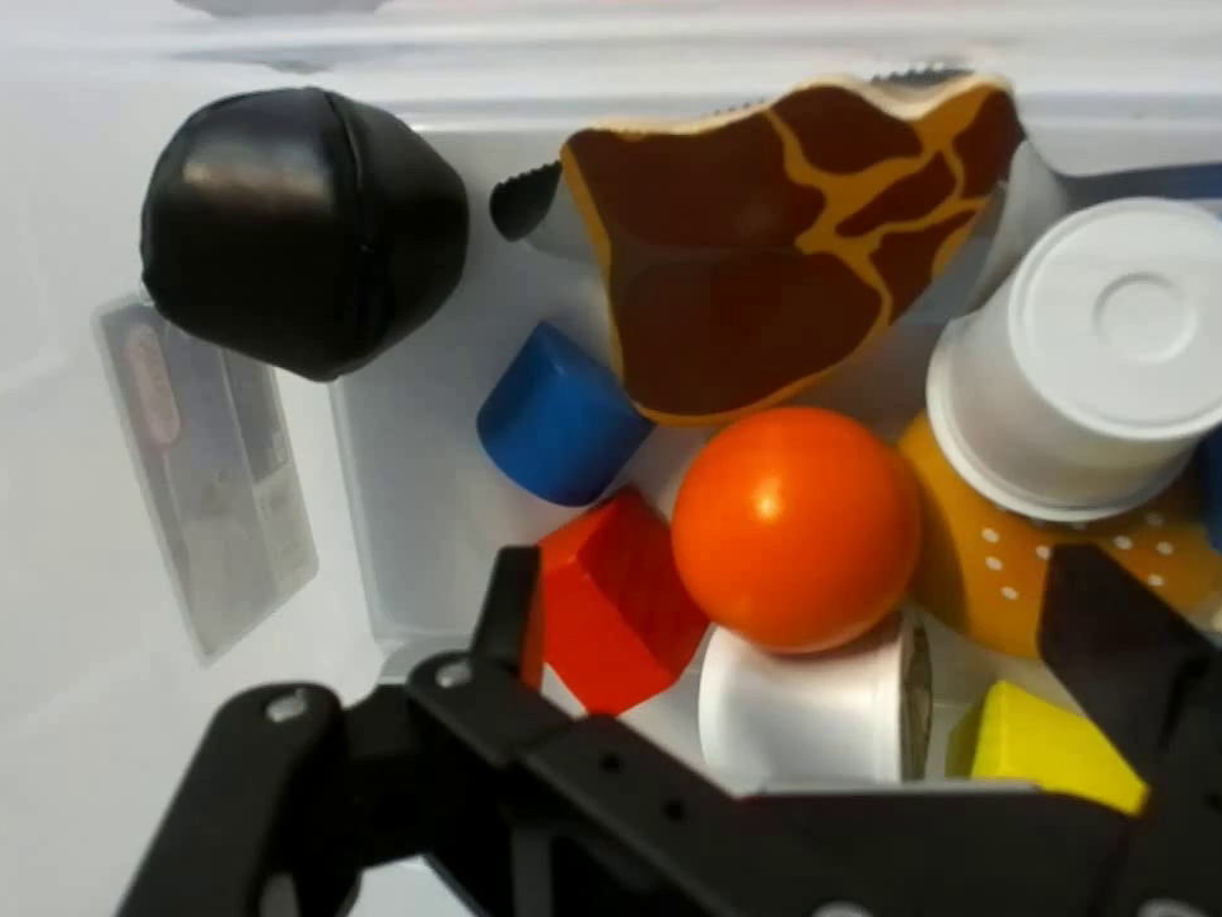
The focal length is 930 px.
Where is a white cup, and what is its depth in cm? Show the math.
Location: (1113, 352)
Edges: (1019, 267), (1191, 449)
Apparent size = sqrt((1191 - 1019)^2 + (449 - 267)^2) = 250 px
True size ≈ 3.7 cm
Depth = focal length * true size / apparent size = 930 * 3.7 / 250 = 13.8 cm
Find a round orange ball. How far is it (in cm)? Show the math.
Location: (797, 504)
Edges: (688, 473), (906, 583)
Apparent size = sqrt((906 - 688)^2 + (583 - 473)^2) = 244 px
True size ≈ 4.8 cm
Depth = focal length * true size / apparent size = 930 * 4.8 / 244 = 18.3 cm
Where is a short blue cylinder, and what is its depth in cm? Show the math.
Location: (564, 431)
Edges: (501, 379), (620, 468)
Apparent size = sqrt((620 - 501)^2 + (468 - 379)^2) = 149 px
True size ≈ 3.5 cm
Depth = focal length * true size / apparent size = 930 * 3.5 / 149 = 21.8 cm
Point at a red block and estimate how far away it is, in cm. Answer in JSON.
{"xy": [626, 622], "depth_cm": 20.4}
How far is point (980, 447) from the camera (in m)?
0.166
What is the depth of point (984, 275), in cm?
17.1
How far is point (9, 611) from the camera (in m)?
0.320
